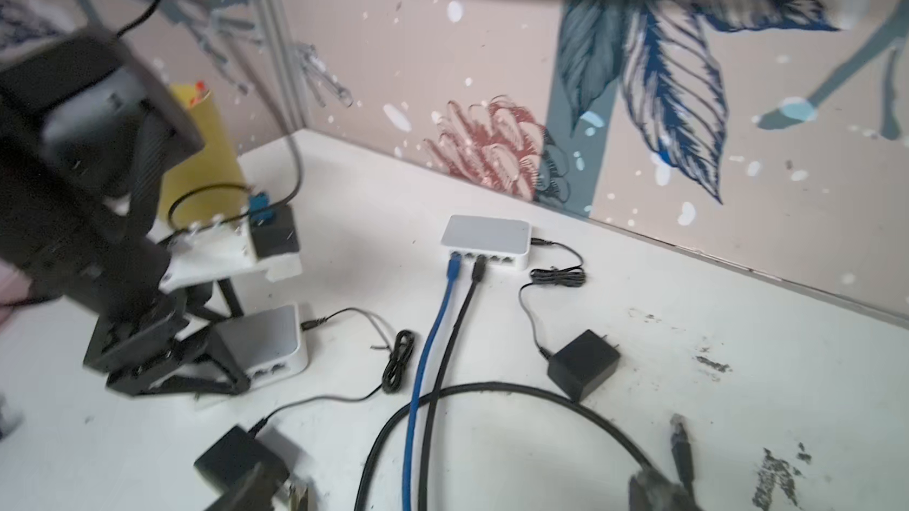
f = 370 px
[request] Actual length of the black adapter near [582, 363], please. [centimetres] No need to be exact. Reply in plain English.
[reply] It measures roughly 5 centimetres.
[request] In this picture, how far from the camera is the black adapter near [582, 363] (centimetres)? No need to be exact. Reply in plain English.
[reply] Approximately 30 centimetres.
